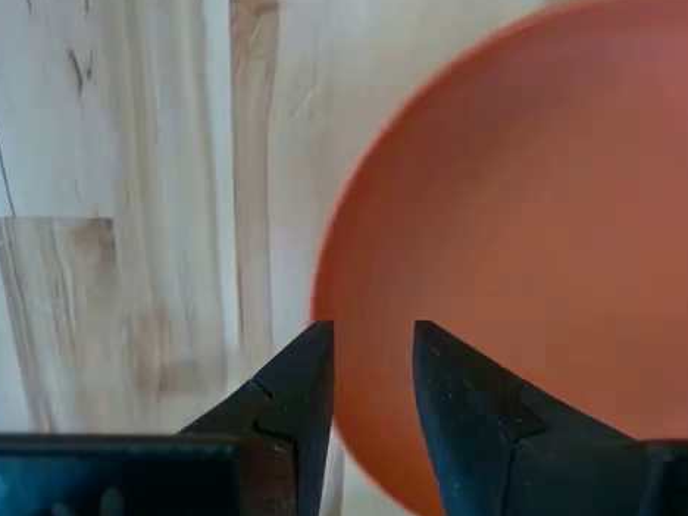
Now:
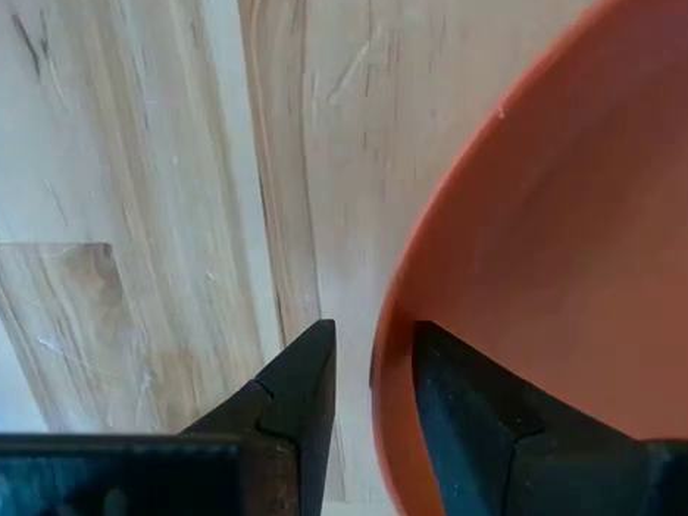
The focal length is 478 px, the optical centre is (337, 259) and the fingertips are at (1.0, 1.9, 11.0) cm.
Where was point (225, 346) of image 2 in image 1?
[194, 304]
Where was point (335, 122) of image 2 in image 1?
[289, 141]
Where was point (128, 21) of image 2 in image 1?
[154, 63]
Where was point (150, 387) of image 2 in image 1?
[126, 342]
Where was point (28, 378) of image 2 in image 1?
[15, 334]
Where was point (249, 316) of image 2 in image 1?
[214, 277]
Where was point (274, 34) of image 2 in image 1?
[252, 80]
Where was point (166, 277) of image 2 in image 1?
[154, 249]
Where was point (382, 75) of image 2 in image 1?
[322, 111]
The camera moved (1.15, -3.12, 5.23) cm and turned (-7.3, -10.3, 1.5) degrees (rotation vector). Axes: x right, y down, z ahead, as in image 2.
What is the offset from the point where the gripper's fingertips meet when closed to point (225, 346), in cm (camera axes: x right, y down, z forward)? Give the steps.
Match in image 1: (194, 304)
Lens distortion: small
Corrected for the turn = (194, 304) rotated by (7.3, 10.3, -1.5) degrees = (285, 245)
Disparity in y = 245 - 346 = -101 px
Pixels from centre = 245 - 259 = -14 px
Depth = (focal length * move down - pixels from centre * move ahead) / disparity = (478 * (-3.12) - (-14) * 5.23) / (-101) = (-1491.36 - (-73.22)) / (-101) = -1418.14 / (-101) = 14.0 cm
Right of the camera = (x - centre x) * depth / focal length = (225 - 337) * 14.0 / 478 = -3.3 cm
Down from the camera = (y - centre y) * depth / focal length = (346 - 259) * 14.0 / 478 = 2.5 cm
From the fingertips = (right, down, depth) - fingertips = (-3.3, 2.5, 14.0) - (1.0, 1.9, 11.0) = (-4.3, 0.6, 3.0) cm
Between the fingers? no
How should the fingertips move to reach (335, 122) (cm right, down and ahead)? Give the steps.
Match in image 1: (289, 141)
Lens distortion: small
Corrected for the turn = (289, 141) rotated by (7.3, 10.3, -1.5) degrees = (371, 74)
Disparity in y = 74 - 122 = -48 px
Pixels from centre = 74 - 259 = -185 px
Depth = (focal length * move down - pixels from centre * move ahead) / disparity = (478 * (-3.12) - (-185) * 5.23) / (-48) = (-1491.36 - (-967.55)) / (-48) = -523.81 / (-48) = 10.9 cm
Right of the camera = (x - centre x) * depth / focal length = (335 - 337) * 10.9 / 478 = 0.0 cm
Down from the camera = (y - centre y) * depth / focal length = (122 - 259) * 10.9 / 478 = -3.1 cm
From the fingertips = (right, down, depth) - fingertips = (0.0, -3.1, 10.9) - (1.0, 1.9, 11.0) = (-1.0, -5.0, -0.1) cm
Between the fingers? no
